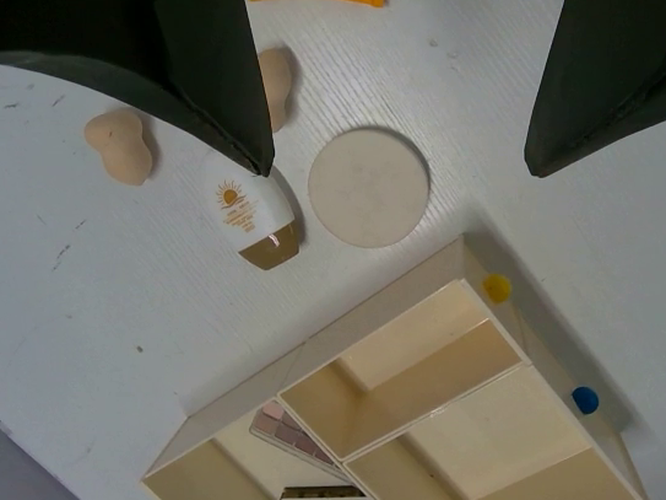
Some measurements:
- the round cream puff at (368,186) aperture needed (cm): 8.9
